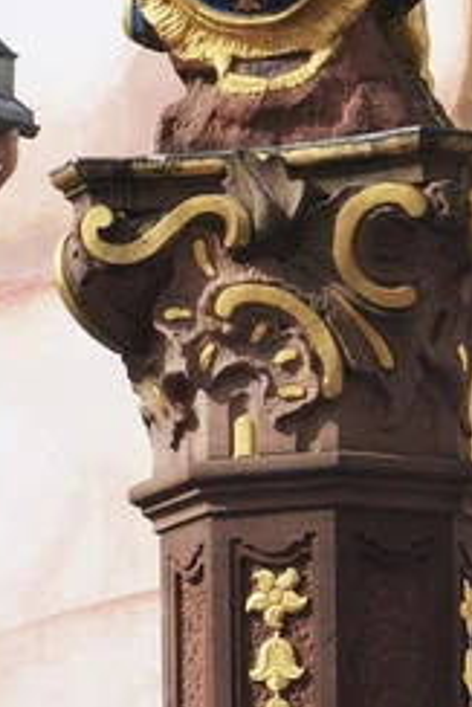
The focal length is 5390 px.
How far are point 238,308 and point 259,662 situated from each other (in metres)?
0.89

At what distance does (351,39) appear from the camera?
13860mm

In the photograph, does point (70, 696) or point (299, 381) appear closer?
point (299, 381)

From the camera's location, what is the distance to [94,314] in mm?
13775

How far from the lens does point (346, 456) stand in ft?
44.0

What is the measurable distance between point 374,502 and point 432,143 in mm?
904

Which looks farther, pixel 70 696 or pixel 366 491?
pixel 70 696

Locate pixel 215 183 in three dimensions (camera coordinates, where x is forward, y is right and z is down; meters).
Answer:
(13.65, -0.05, -0.43)

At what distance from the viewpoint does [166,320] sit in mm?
13756

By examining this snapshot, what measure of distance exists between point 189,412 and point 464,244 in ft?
2.71

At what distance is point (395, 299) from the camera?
13.5 meters

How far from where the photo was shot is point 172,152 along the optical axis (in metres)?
13.9

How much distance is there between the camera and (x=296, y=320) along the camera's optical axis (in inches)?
532

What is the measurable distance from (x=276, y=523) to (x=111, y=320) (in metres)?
0.74

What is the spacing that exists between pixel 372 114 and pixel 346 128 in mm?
82

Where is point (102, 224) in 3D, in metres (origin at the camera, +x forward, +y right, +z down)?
(13.69, -0.34, -0.33)

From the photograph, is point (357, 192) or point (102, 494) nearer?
point (357, 192)

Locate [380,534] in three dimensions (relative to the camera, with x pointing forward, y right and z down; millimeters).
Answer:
(13441, 360, 450)

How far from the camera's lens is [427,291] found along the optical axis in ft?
44.5

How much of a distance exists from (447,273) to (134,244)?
2.62ft

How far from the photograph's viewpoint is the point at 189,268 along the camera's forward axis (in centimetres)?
1373
